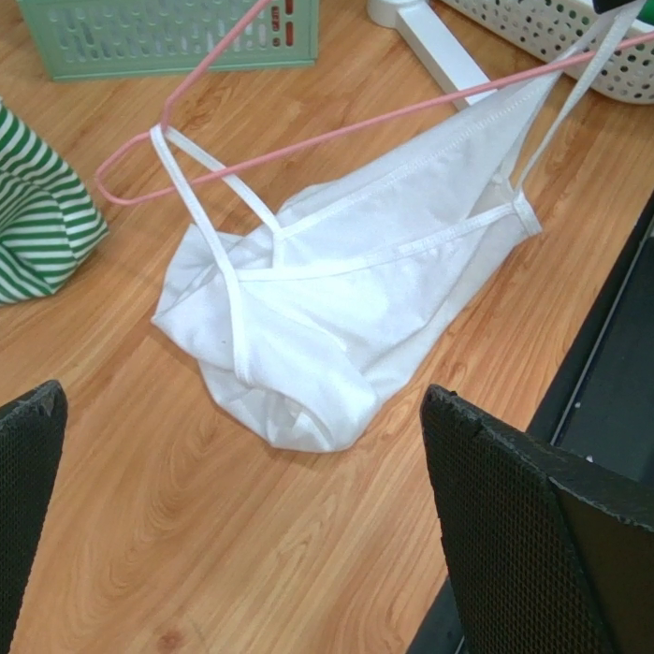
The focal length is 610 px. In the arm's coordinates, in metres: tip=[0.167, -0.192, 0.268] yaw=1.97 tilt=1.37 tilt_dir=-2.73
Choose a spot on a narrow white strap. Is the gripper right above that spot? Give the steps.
Narrow white strap: at (621, 16)
Spot straight below the gripper: (282, 554)
Gap right in the picture ≈ 0.178 m
Gap up in the picture ≈ 0.219 m
Picture right, in the arm's axes = (cos(yaw), sin(yaw)) = (cos(1.97), sin(1.97)) = (-0.389, 0.921)
Picture up, in the arm's axes = (-sin(yaw), cos(yaw)) = (-0.921, -0.389)
Move = gap right × picture right + gap up × picture up = 0.178 × (-0.389, 0.921) + 0.219 × (-0.921, -0.389) = (-0.271, 0.079) m
Target = tip + move = (0.167, -0.192) + (-0.271, 0.079) = (-0.104, -0.113) m
Length of the move = √((-0.271)² + 0.079²) = 0.282 m
Lined up (within 0.02 m)? 0.282 ≥ 0.02, so no
